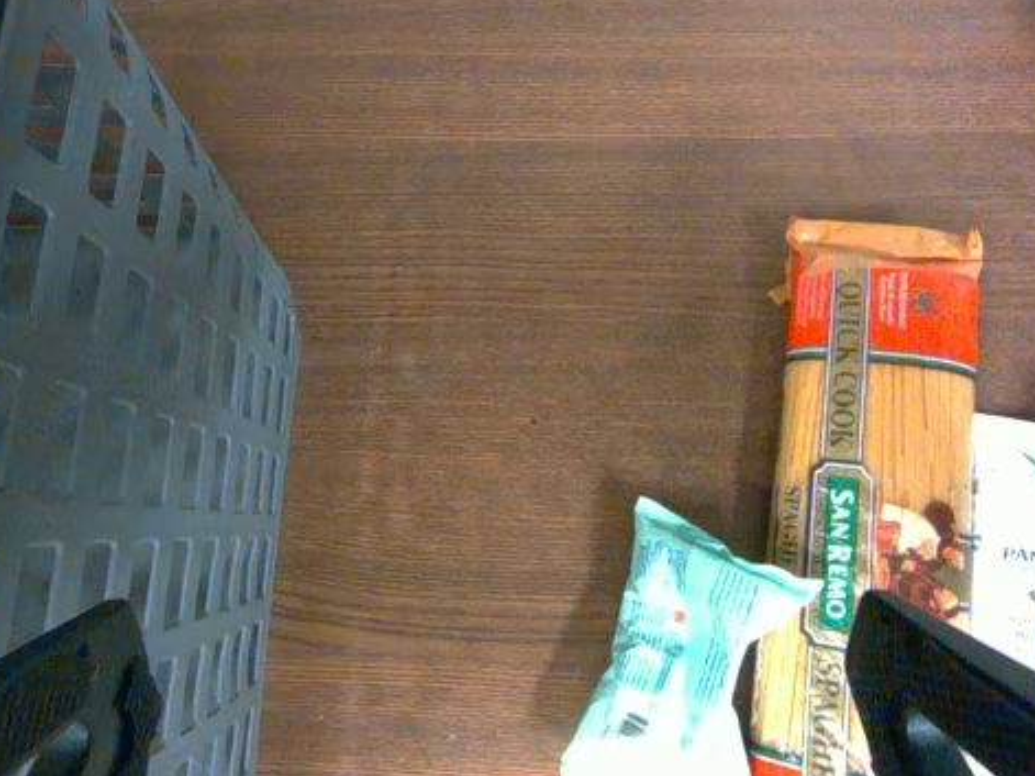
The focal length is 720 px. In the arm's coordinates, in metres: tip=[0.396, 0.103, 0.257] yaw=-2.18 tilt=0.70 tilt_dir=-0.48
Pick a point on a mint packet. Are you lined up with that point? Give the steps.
Mint packet: pixel (706, 601)
Going straight down, the gripper lands at: (554, 579)
Error right in the picture ≈ 0.067 m
Error up in the picture ≈ -0.008 m
Picture right, in the arm's axes = (cos(yaw), sin(yaw)) = (cos(-2.18), sin(-2.18)) = (-0.572, -0.820)
Picture up, in the arm's axes = (-sin(yaw), cos(yaw)) = (0.820, -0.572)
Move = error right · picture right + error up · picture up = 0.067 · (-0.572, -0.820) + (-0.008) · (0.820, -0.572) = (-0.045, -0.050) m
Goal = tip + move = (0.396, 0.103) + (-0.045, -0.050) = (0.351, 0.053) m
Length of the move = √((-0.045)² + (-0.050)²) = 0.067 m
Lined up (within 0.02 m)? 0.067 ≥ 0.02, so no
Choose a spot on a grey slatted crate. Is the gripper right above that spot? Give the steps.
Grey slatted crate: pixel (91, 491)
Going straight down, the gripper lands at: (554, 579)
Error right in the picture ≈ -0.111 m
Error up in the picture ≈ 0.025 m
Picture right, in the arm's axes = (cos(yaw), sin(yaw)) = (cos(-2.18), sin(-2.18)) = (-0.572, -0.820)
Picture up, in the arm's axes = (-sin(yaw), cos(yaw)) = (0.820, -0.572)
Move = error right · picture right + error up · picture up = -0.111 · (-0.572, -0.820) + 0.025 · (0.820, -0.572) = (0.084, 0.077) m
Goal = tip + move = (0.396, 0.103) + (0.084, 0.077) = (0.480, 0.180) m
Length of the move = √(0.084² + 0.077²) = 0.114 m
Lined up (within 0.02 m)? 0.114 ≥ 0.02, so no
